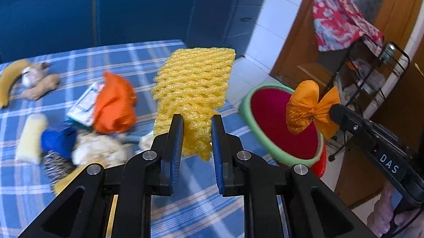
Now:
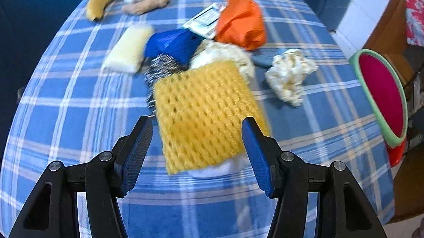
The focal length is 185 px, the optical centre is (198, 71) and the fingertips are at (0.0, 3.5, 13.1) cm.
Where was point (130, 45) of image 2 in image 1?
[31, 138]
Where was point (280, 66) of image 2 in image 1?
[145, 148]
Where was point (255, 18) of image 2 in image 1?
[122, 102]
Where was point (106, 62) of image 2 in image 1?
[17, 153]
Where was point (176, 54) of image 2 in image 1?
[61, 150]
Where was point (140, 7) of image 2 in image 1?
[36, 93]
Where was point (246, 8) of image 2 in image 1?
[114, 93]
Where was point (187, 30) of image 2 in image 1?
[67, 127]
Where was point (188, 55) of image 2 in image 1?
[69, 150]
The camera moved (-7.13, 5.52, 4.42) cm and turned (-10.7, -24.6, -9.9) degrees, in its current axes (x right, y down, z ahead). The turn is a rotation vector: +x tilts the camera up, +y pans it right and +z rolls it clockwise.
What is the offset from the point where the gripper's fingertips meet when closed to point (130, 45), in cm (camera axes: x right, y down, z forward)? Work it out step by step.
In image 1: (31, 138)
Lens distortion: too large to triangulate
Estimated depth ≈ 22.9 cm
Right of the camera ≈ -8.9 cm
Down from the camera ≈ -3.4 cm
Offset = (right, down, depth) − fingertips = (-8.9, -3.4, 22.9) − (0.0, 3.5, 13.1) = (-8.9, -6.9, 9.8) cm
If I closed now, would that point be between the fingertips? no
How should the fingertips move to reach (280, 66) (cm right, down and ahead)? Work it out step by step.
In image 1: (145, 148)
Lens distortion: too large to triangulate
Estimated depth ≈ 19.0 cm
Right of the camera ≈ 9.0 cm
Down from the camera ≈ -0.6 cm
Offset = (right, down, depth) − fingertips = (9.0, -0.6, 19.0) − (0.0, 3.5, 13.1) = (9.0, -4.1, 5.9) cm
If I closed now, would that point be between the fingertips? no
